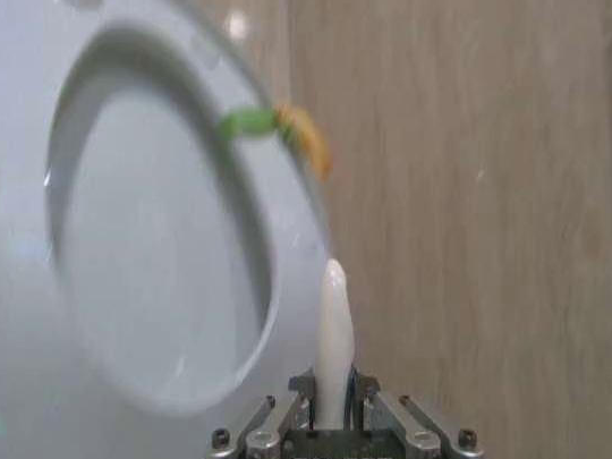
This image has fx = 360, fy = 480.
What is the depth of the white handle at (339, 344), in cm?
19.0
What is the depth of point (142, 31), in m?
0.396
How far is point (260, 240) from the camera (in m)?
0.415
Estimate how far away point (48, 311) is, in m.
0.237
